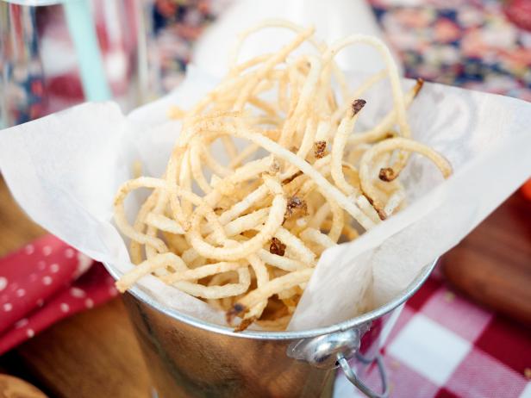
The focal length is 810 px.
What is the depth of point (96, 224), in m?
0.310
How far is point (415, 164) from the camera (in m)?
0.372
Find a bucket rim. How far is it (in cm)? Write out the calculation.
Pixel: (282, 335)
Endpoints: (127, 291), (427, 278)
Size in the image = sqrt((427 - 127)^2 + (291 - 278)^2) = 300 px
Real size: about 10.5 cm
Distance = focal length * real size / size in the image = 810 * 10.5 / 300 = 28.4 cm
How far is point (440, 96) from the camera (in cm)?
37.0
